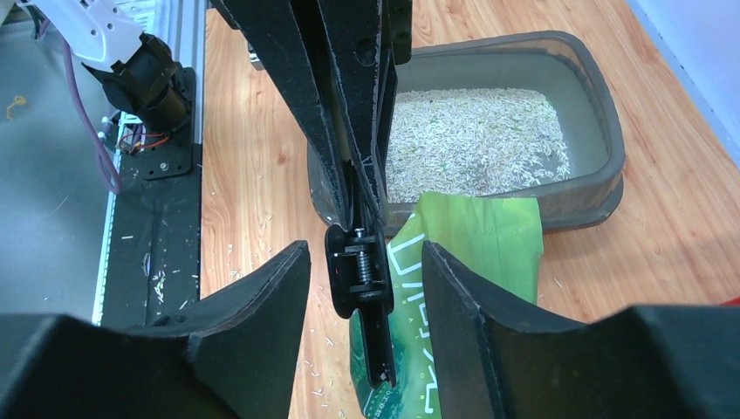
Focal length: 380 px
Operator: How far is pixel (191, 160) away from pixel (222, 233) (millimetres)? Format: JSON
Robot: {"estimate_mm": 126}
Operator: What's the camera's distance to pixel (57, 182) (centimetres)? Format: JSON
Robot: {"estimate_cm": 53.4}
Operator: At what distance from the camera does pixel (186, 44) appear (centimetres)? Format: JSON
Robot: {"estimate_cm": 63.4}
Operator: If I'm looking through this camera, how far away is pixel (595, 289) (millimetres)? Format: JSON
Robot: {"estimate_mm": 431}
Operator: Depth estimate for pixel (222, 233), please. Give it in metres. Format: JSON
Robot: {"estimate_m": 0.490}
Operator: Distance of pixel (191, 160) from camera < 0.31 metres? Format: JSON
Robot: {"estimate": false}
